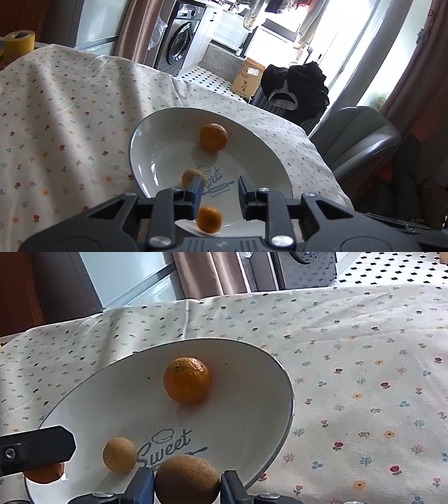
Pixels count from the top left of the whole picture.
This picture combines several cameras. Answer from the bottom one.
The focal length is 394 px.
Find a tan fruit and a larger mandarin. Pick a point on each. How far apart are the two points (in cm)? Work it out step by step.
Tan fruit: at (119, 454), depth ≈ 27.7 cm
Larger mandarin: at (188, 379), depth ≈ 31.4 cm
Offset across the image ≈ 7.4 cm
Depth offset = 31.4 − 27.7 = 3.7 cm
Total distance = √(offset across the image² + depth offset²) = √(7.4² + 3.7²) = 8.3 cm
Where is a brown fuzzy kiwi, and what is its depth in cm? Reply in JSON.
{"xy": [188, 482], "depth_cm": 12.6}
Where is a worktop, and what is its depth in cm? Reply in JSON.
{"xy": [414, 416], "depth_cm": 24.4}
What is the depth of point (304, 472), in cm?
24.3
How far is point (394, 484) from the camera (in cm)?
20.9
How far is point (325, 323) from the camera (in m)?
0.380
